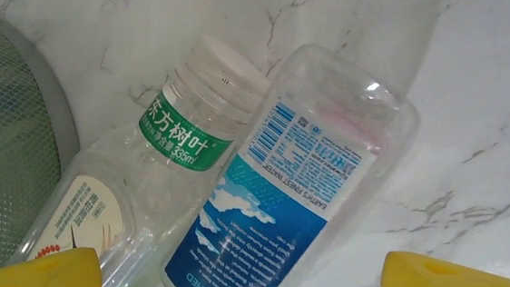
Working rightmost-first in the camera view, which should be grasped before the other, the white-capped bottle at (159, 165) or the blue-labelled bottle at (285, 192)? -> the blue-labelled bottle
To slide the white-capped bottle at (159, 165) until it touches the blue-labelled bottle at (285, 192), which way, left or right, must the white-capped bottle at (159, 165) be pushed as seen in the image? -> right
